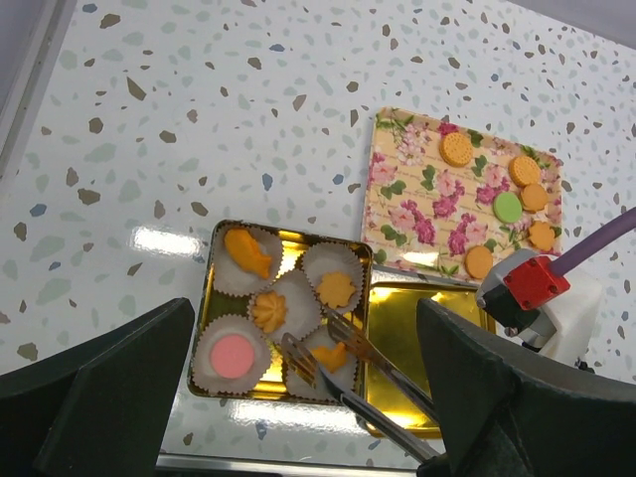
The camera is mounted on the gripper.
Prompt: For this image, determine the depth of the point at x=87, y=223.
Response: approximately 40.2 centimeters

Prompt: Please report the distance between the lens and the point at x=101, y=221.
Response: approximately 40.6 centimeters

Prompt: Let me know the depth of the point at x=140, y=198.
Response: approximately 42.0 centimeters

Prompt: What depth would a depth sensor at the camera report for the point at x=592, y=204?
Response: approximately 58.9 centimeters

